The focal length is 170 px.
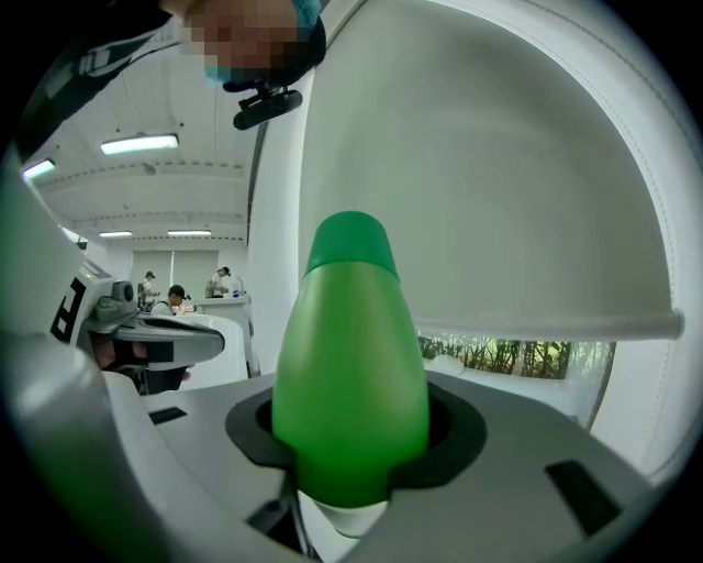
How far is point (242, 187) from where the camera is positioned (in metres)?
2.77

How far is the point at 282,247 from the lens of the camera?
63.9cm

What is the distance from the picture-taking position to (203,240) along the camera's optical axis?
5031 mm

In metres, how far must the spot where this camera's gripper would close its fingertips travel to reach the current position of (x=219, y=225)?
5.71

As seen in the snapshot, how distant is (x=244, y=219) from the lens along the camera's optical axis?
400.1cm

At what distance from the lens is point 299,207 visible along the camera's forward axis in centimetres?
65.7

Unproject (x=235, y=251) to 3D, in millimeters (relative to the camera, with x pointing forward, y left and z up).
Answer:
(5643, 4545, 1110)

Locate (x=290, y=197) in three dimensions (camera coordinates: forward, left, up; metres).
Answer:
(0.670, 0.274, 0.367)

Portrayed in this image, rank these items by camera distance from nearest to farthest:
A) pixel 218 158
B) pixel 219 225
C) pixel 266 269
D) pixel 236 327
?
pixel 266 269 < pixel 236 327 < pixel 218 158 < pixel 219 225

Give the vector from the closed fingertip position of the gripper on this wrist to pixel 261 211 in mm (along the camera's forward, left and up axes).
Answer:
(499, 364, 333)

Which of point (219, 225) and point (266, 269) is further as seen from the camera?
point (219, 225)

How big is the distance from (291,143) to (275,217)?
0.46m

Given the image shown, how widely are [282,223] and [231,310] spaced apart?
48.46 inches

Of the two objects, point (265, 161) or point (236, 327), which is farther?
point (236, 327)

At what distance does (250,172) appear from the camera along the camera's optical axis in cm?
219.5

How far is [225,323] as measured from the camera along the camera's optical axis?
2.858ft

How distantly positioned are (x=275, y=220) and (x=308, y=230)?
0.622ft

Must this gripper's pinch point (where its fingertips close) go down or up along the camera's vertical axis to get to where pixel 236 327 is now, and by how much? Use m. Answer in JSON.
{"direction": "down", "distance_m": 0.222}

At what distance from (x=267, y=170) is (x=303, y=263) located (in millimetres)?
482

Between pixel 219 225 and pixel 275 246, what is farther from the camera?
pixel 219 225

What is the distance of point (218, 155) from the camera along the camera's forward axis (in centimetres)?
183.1

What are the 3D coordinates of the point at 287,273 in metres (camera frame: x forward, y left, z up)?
(0.640, 0.261, 0.026)

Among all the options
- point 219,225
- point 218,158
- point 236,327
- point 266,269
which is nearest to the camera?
point 266,269

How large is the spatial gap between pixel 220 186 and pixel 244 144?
1324 mm

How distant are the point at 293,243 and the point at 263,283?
0.20 metres

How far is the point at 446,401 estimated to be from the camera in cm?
5.4
